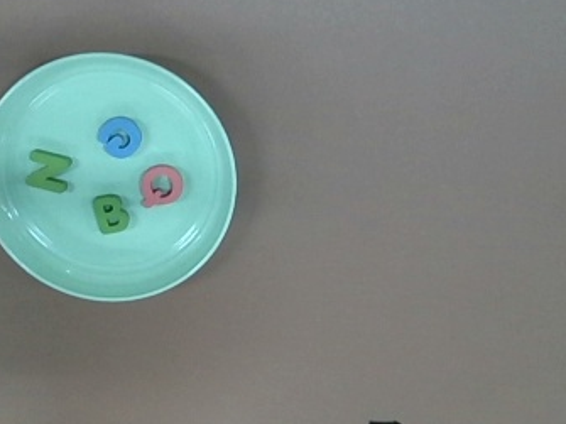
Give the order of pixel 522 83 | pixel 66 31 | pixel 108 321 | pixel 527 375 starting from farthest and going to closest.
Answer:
pixel 527 375
pixel 108 321
pixel 522 83
pixel 66 31

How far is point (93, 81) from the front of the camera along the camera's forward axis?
482 millimetres

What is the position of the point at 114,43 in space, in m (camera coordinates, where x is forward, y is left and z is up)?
(0.480, 0.127, 0.127)

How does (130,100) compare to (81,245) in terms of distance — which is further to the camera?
(81,245)

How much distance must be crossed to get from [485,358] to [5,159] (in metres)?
0.440

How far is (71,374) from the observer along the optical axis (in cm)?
56.9

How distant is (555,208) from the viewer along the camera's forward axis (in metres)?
0.553

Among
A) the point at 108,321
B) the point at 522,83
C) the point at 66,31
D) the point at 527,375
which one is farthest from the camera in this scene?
the point at 527,375

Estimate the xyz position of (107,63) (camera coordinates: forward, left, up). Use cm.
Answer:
(46.8, 12.9, 10.9)

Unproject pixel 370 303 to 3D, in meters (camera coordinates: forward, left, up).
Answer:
(0.569, -0.074, -0.078)

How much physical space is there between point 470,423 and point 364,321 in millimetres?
147

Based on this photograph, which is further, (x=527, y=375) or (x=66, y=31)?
(x=527, y=375)

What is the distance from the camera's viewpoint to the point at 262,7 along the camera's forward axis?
0.481 m

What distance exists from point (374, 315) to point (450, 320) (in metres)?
0.066

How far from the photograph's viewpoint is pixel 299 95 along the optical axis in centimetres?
50.5

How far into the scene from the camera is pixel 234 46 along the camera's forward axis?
0.488 metres

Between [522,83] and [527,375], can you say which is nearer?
[522,83]

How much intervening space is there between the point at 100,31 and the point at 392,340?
354 millimetres

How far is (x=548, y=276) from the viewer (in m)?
0.573

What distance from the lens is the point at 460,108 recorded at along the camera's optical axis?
0.519 metres

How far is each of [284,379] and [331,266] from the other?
0.115 metres

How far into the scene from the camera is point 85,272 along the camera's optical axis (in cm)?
52.4

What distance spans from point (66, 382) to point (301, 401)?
0.693ft
